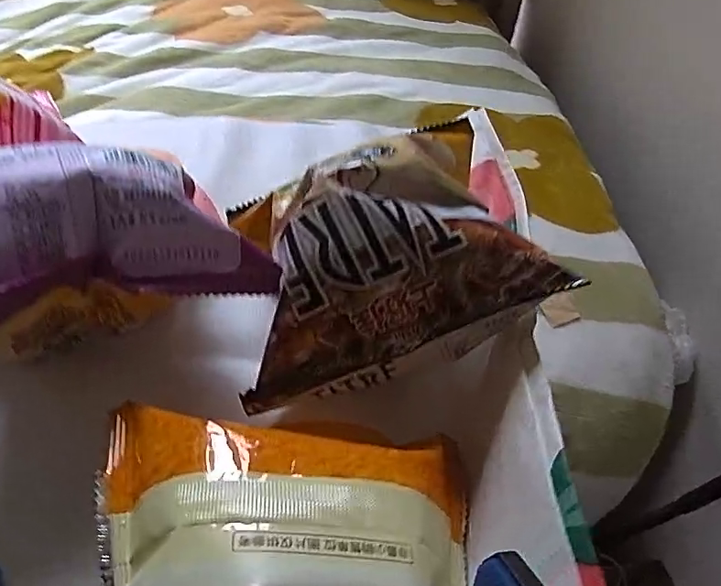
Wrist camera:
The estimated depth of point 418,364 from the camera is 19 centimeters.
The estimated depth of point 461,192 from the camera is 20 centimeters.
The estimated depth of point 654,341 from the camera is 48 centimeters.
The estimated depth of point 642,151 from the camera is 78 centimeters.
